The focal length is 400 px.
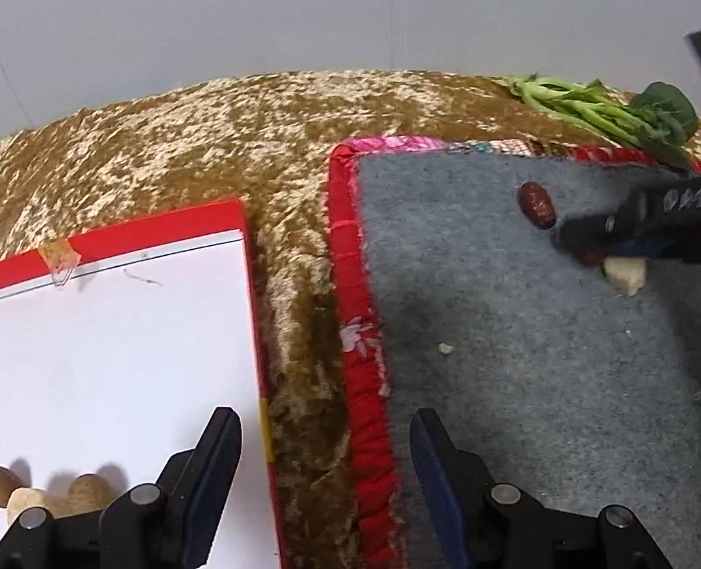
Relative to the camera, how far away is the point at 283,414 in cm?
16.2

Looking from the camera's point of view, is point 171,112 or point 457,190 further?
point 171,112

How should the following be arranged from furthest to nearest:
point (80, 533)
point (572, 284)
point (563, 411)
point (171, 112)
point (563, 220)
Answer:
point (171, 112), point (563, 220), point (572, 284), point (563, 411), point (80, 533)

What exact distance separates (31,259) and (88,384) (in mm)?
97

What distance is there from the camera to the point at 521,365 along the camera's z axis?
17.4 cm

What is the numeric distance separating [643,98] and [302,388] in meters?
0.361

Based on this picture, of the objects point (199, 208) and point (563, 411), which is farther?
point (199, 208)

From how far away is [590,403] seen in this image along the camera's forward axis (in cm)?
16.3

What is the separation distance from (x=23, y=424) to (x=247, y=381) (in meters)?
0.133

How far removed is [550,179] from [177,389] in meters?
0.255

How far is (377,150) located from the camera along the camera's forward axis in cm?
24.9

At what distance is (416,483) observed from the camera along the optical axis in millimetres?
137

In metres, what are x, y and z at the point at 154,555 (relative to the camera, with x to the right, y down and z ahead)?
(-0.035, 0.049, 0.055)

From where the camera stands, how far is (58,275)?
19.1cm

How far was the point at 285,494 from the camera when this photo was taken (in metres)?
0.143

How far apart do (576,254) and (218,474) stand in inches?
8.55

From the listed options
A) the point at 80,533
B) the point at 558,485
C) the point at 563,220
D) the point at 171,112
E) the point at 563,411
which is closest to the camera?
the point at 80,533

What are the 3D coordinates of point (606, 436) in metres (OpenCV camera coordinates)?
(0.122, 0.068, 0.153)

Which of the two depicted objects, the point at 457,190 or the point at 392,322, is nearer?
the point at 392,322

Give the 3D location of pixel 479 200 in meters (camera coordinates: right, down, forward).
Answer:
(0.077, -0.050, 0.228)

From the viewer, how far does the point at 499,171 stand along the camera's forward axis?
0.242 m

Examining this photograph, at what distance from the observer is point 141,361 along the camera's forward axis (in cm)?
17.8

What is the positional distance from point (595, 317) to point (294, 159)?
20.5 cm
